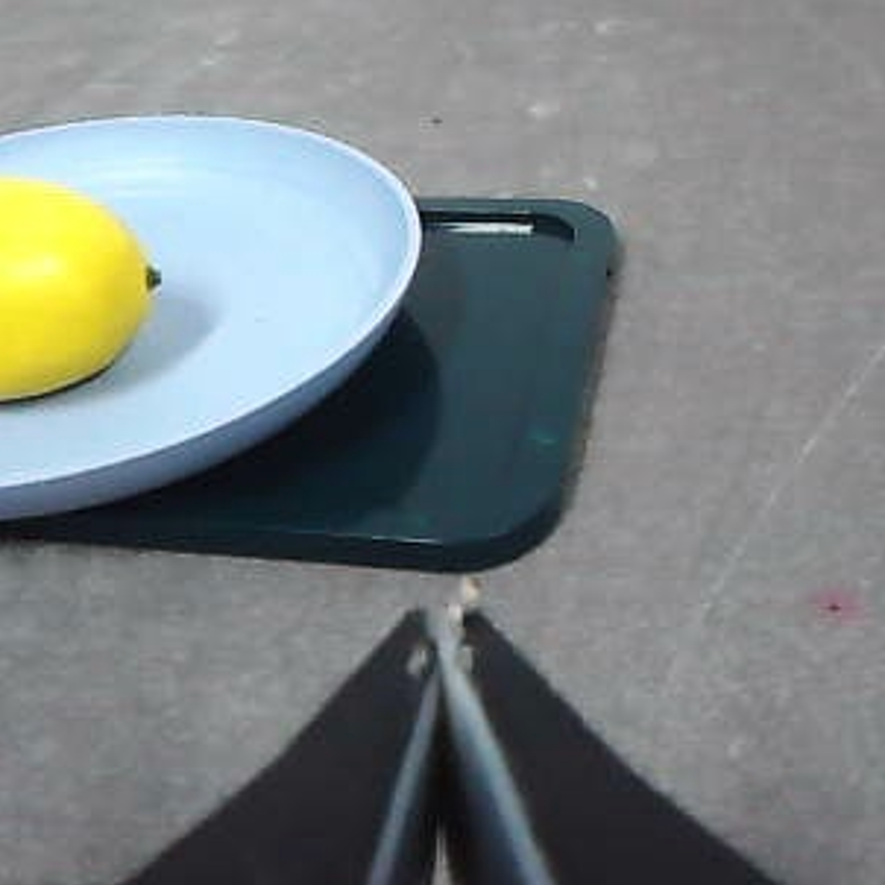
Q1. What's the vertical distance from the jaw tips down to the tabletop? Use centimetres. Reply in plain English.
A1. To bring its tips level with the tabletop, the hand must descend 11.1 centimeters.

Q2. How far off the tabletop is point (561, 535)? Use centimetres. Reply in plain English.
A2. Relative to the tabletop, the height of point (561, 535) is 0.0 centimeters.

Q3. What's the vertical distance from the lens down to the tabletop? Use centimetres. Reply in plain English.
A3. The lens's height over the tabletop is 20.7 centimeters.

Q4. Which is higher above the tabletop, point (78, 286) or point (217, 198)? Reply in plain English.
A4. Of point (78, 286) and point (217, 198), point (78, 286) is higher.

